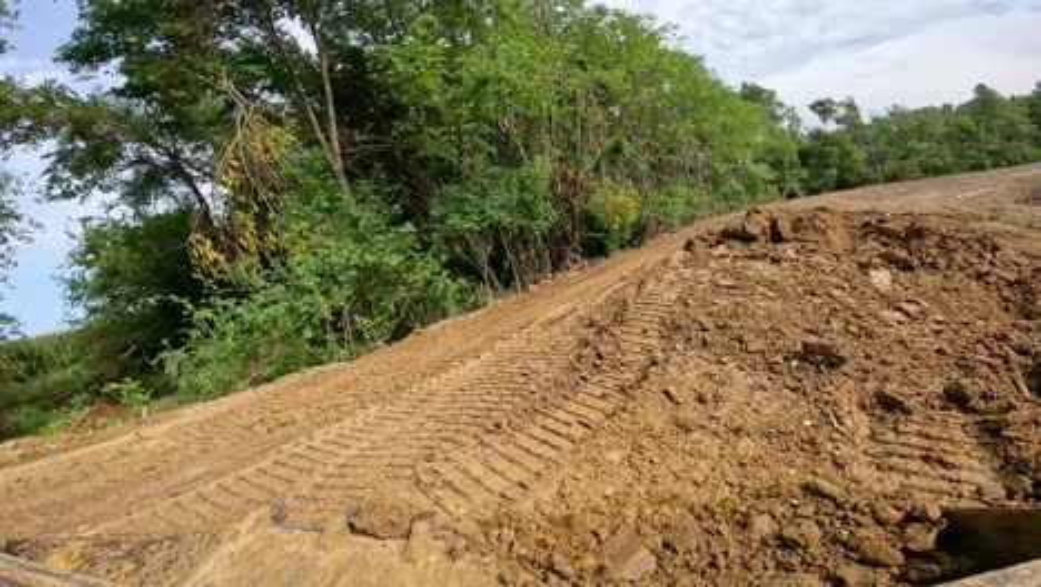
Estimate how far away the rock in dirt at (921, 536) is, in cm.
291.5
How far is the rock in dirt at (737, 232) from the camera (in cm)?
652.3
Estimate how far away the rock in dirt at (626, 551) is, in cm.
312.9
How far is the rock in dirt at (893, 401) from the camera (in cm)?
390.4
